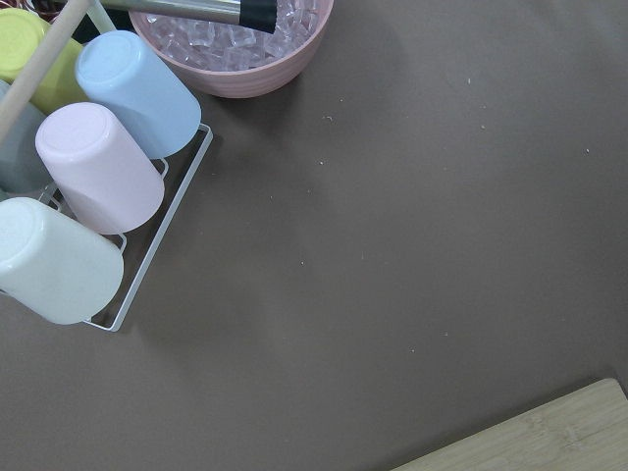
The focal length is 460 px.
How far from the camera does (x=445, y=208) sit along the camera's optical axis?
475mm

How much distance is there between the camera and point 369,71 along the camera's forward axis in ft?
1.733

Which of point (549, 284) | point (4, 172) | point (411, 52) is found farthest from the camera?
point (411, 52)

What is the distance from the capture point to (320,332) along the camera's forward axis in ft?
1.435

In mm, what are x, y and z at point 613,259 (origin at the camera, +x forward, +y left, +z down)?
(456, -300, 21)

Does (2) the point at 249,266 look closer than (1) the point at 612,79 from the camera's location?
Yes

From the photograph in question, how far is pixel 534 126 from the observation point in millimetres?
504

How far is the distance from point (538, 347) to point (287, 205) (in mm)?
281

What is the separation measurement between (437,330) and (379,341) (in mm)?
57

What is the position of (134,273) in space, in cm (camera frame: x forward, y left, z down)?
(45.4, 17.8, 3.5)

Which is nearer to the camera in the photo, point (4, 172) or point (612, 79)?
point (4, 172)

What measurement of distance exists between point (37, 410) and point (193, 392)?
0.144m

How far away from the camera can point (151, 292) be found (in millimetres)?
451

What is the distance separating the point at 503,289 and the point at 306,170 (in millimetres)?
234

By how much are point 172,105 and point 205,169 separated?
12.2 centimetres

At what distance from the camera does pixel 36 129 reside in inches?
14.45

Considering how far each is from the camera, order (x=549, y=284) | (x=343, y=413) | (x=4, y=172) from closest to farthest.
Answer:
(x=4, y=172), (x=343, y=413), (x=549, y=284)

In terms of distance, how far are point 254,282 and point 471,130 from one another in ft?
0.946

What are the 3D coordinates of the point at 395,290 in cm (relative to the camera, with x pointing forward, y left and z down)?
(44.9, -8.0, 5.2)

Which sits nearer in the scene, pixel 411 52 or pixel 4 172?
pixel 4 172

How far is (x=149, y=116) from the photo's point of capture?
0.364 metres

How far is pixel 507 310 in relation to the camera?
0.442 meters

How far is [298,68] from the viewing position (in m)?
0.461
